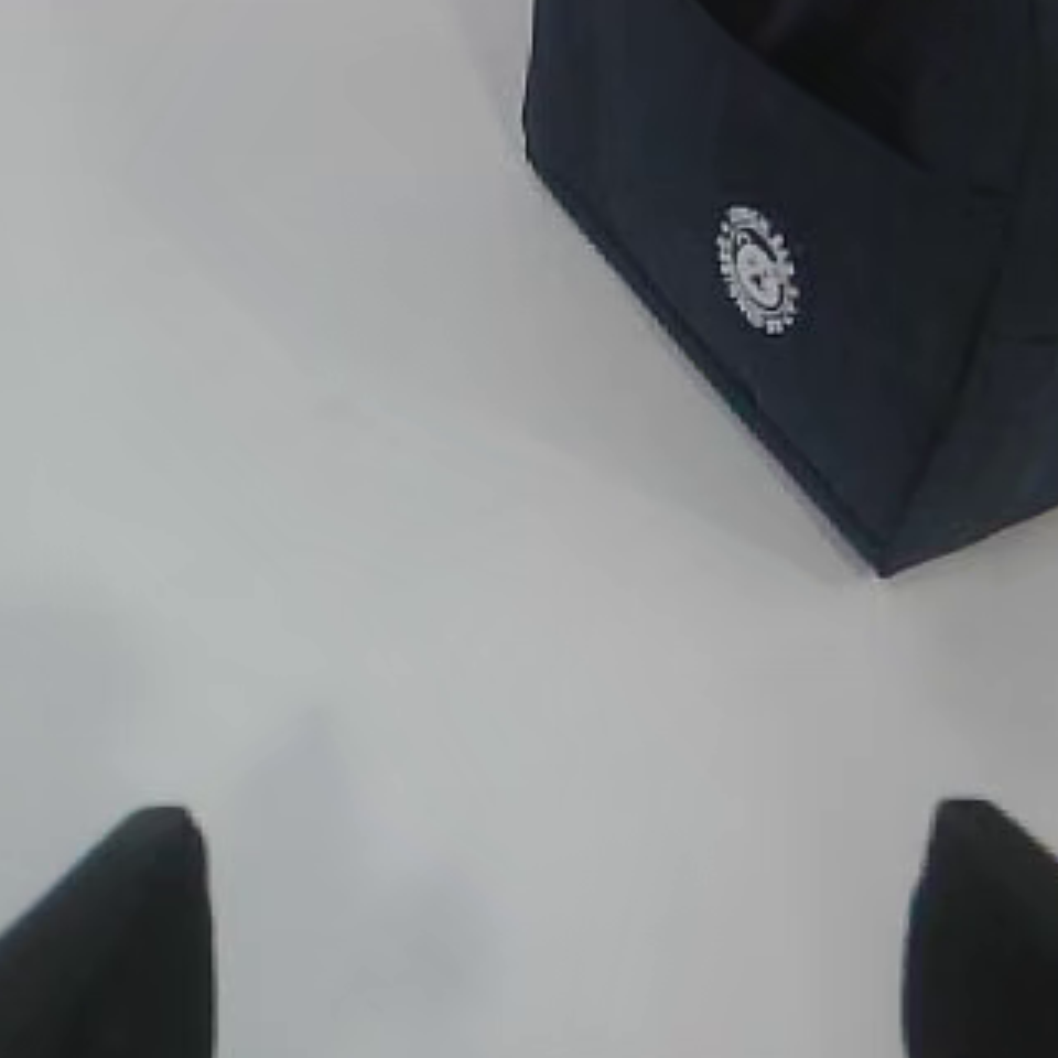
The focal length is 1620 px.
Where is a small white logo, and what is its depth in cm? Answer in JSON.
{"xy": [758, 262], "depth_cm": 43.3}
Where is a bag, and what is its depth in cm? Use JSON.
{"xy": [947, 64], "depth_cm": 35.6}
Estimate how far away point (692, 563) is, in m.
0.454
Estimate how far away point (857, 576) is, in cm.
45.0
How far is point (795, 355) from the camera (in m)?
0.438
